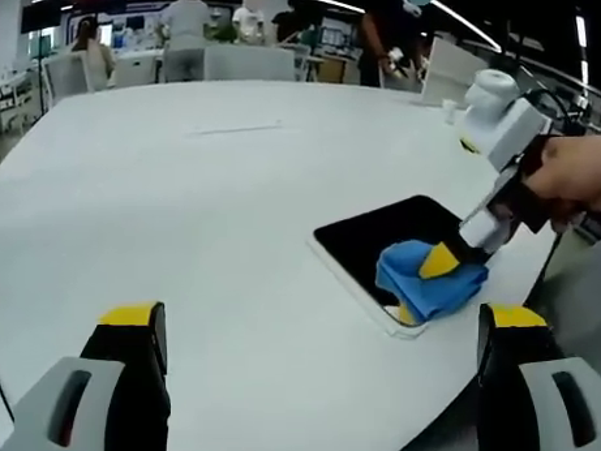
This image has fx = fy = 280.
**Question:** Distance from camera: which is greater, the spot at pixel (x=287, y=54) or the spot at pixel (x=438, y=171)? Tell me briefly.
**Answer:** The spot at pixel (x=287, y=54).

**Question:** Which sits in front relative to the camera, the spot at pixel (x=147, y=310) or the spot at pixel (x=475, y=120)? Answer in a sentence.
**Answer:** The spot at pixel (x=147, y=310) sits closer.

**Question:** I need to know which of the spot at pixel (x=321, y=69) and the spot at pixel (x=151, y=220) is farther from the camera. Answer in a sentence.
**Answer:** The spot at pixel (x=321, y=69) is deeper.

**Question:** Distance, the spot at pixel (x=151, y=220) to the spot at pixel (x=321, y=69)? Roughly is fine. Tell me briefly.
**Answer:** 4487 mm

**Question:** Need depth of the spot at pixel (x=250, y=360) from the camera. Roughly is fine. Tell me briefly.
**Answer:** 199 mm from the camera.

